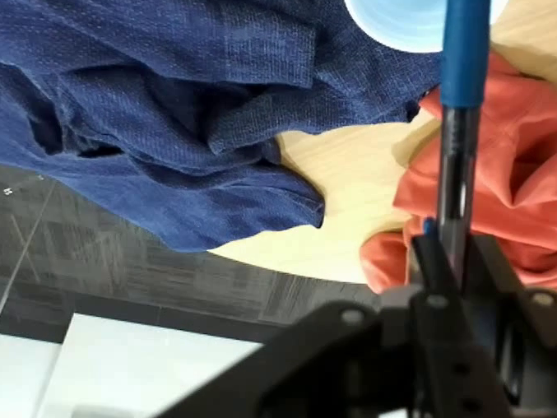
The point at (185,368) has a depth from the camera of 3.08 m.
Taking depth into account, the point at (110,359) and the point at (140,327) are 0.22 m apart.
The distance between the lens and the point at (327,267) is 0.91 m.
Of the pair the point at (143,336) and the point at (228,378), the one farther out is the point at (143,336).
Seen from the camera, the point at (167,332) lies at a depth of 3.21 m.
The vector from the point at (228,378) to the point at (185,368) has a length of 3.10 m.
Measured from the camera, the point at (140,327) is 3.23 m away.
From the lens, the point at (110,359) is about 3.09 m away.
